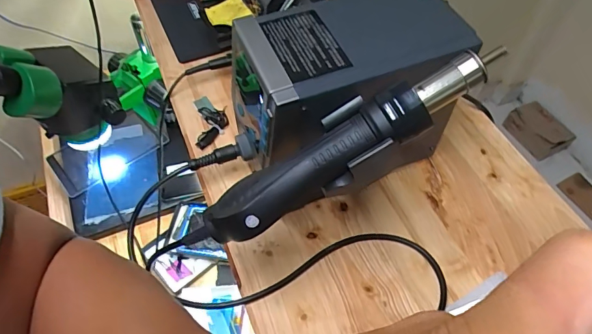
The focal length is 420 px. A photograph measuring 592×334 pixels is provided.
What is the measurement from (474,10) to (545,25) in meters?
0.320

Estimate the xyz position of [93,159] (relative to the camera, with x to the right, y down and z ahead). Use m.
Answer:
(-0.370, -0.014, 0.770)

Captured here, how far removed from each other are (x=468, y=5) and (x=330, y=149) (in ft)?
4.256

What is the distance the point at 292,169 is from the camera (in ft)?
1.008

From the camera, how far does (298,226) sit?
16.89 inches

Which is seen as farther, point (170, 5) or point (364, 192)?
point (170, 5)

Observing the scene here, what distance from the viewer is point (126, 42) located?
846 millimetres

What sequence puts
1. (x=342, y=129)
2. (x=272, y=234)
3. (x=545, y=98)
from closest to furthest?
(x=342, y=129) < (x=272, y=234) < (x=545, y=98)

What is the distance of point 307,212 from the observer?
0.431 metres

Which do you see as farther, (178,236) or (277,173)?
(178,236)

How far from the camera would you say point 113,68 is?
0.687 metres

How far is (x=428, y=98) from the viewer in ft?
0.977

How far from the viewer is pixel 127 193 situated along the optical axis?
734 mm

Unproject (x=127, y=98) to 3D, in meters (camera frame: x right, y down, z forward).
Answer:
(-0.267, -0.108, 0.666)

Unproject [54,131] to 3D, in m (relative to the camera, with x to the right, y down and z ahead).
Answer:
(-0.346, -0.050, 0.601)

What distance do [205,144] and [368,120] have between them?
0.231 meters

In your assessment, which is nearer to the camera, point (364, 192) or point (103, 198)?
point (364, 192)

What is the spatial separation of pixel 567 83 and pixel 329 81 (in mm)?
1849

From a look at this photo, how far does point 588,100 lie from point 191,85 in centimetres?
190.3

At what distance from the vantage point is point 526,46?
160.1 cm

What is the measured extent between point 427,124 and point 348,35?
0.099m

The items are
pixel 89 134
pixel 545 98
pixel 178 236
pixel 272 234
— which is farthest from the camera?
pixel 545 98

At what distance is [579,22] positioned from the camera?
1.501 meters
